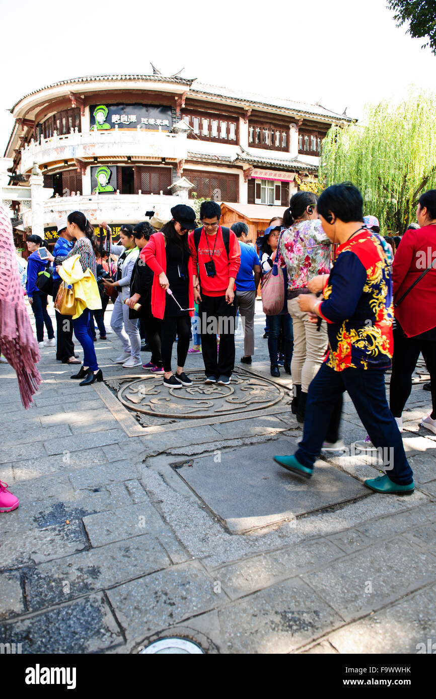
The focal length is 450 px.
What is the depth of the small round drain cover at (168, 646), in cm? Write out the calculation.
Edge pixels: (139, 651), (204, 651)
Actual span ≈ 21.6 cm
Span in pixels = 204 − 139 = 65 px
Distance = focal length × actual span ÷ span in pixels = 450 × 21.6 ÷ 65 = 149.5 cm
